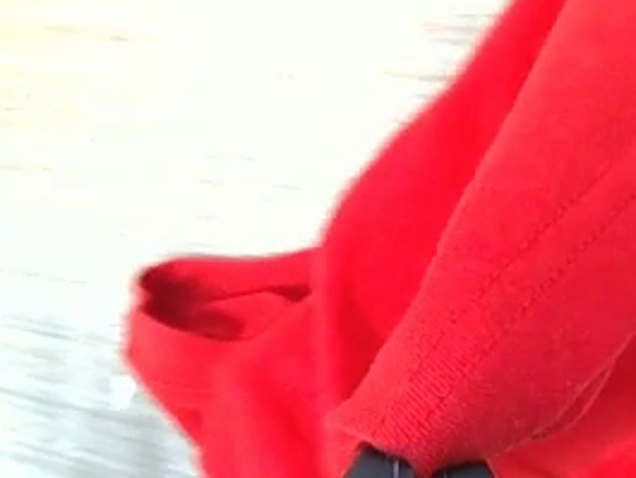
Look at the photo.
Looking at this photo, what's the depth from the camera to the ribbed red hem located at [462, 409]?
13 centimeters.

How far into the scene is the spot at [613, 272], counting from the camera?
15 centimeters.

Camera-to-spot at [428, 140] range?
30 centimeters.

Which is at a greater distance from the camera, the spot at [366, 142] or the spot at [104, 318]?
The spot at [104, 318].

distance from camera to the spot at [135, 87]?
44 centimeters.

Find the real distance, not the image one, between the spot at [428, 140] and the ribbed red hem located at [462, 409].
18 centimeters.

